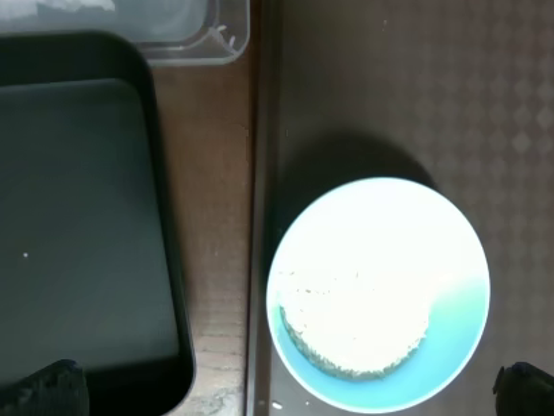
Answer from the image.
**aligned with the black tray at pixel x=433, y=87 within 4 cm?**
No

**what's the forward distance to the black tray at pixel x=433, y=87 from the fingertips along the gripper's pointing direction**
21.8 cm from the fingertips.

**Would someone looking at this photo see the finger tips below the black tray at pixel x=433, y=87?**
Yes.

